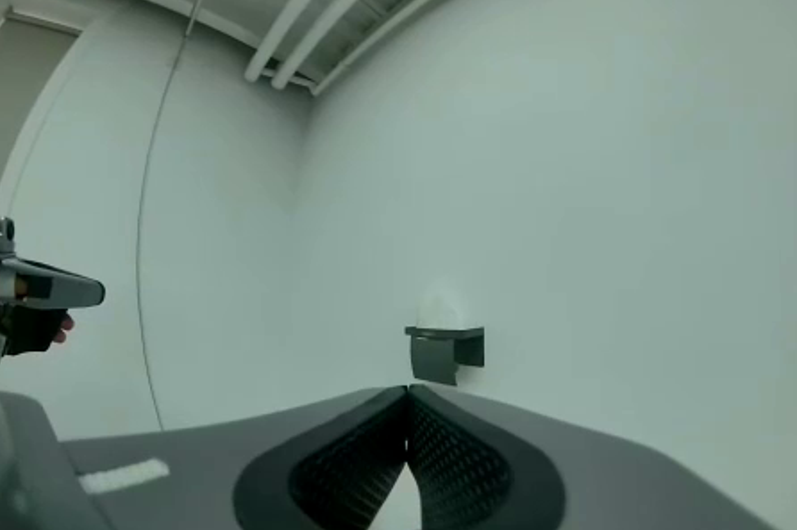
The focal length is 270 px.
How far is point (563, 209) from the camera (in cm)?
61.9
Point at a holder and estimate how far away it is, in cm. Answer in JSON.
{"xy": [444, 350], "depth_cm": 67.0}
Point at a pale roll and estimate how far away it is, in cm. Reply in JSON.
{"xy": [444, 309], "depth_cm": 80.6}
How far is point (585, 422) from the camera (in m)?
0.508
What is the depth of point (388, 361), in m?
0.923
